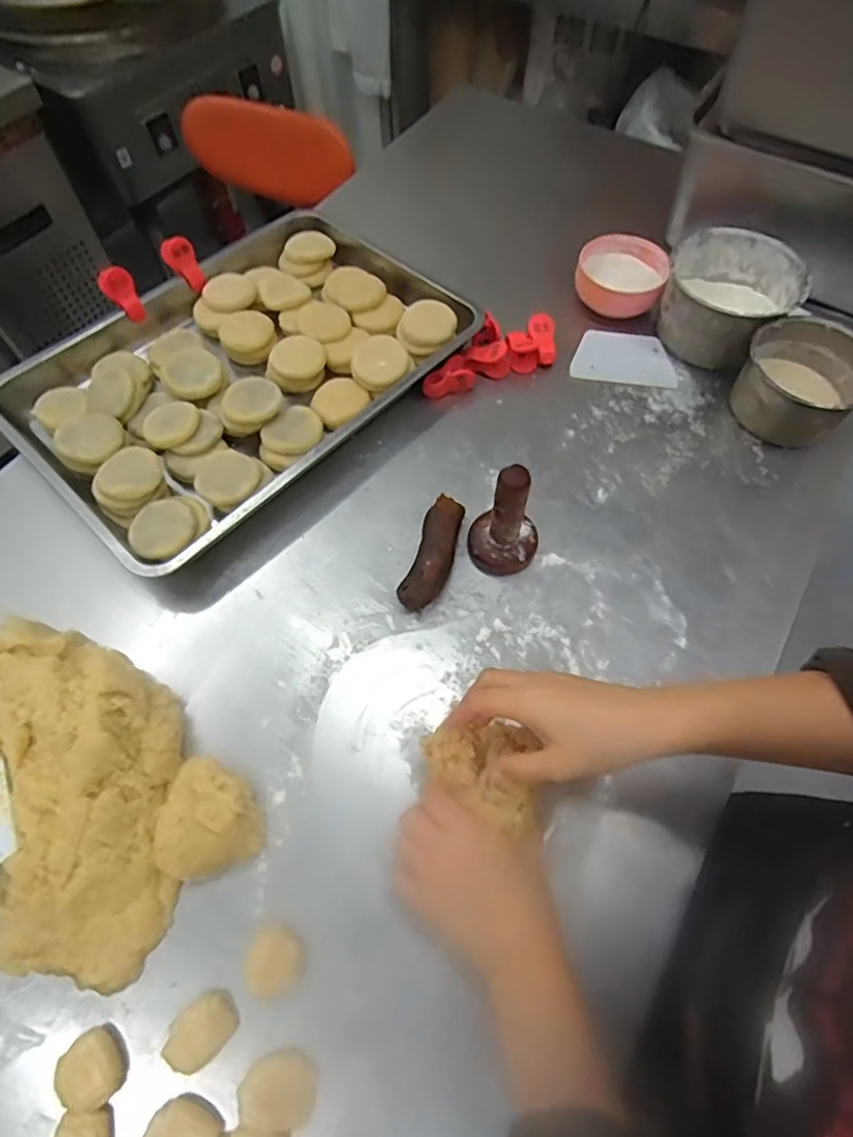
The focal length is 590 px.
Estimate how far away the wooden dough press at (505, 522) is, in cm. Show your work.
Endpoints: (504, 467), (503, 576)
Actual size ~ 10.1 cm
Size in the image = sqrt((504 - 503)**2 + (576 - 467)**2) = 109 px
Distance = focal length * actual size / size in the image = 590 * 10.1 / 109 = 54.7 cm
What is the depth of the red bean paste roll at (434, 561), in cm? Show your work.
Endpoints: (455, 500), (411, 613)
Actual size ~ 12.1 cm
Size in the image = sqrt((455 - 411)**2 + (613 - 500)**2) = 121 px
Distance = focal length * actual size / size in the image = 590 * 12.1 / 121 = 59.0 cm
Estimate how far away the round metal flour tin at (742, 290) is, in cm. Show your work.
Endpoints: (661, 297), (807, 297)
Actual size ~ 17.5 cm
Size in the image = 807 - 661 = 146 px
Distance = focal length * actual size / size in the image = 590 * 17.5 / 146 = 70.7 cm
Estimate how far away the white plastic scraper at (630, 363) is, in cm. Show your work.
Endpoints: (570, 363), (677, 376)
Actual size ~ 13.2 cm
Size in the image = sqrt((677 - 570)**2 + (376 - 363)**2) = 108 px
Distance = focal length * actual size / size in the image = 590 * 13.2 / 108 = 72.1 cm
